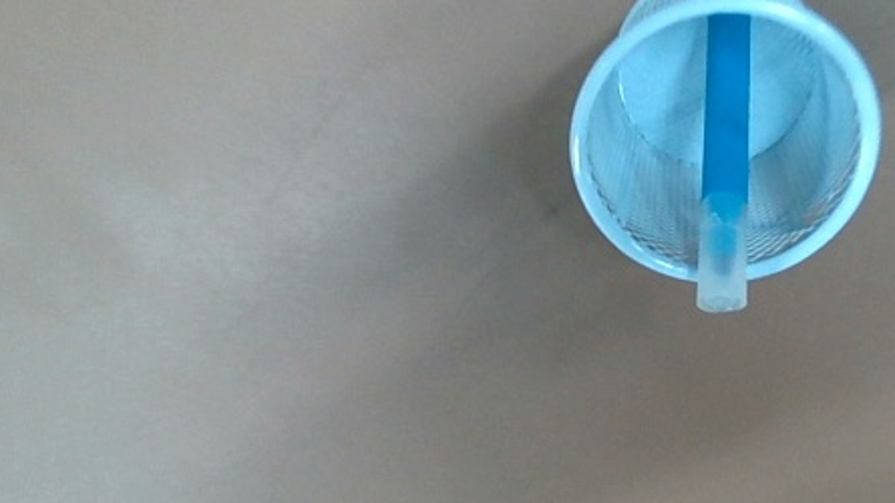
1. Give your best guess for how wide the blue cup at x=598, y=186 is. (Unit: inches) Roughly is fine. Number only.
4
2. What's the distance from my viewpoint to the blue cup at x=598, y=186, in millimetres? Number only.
256
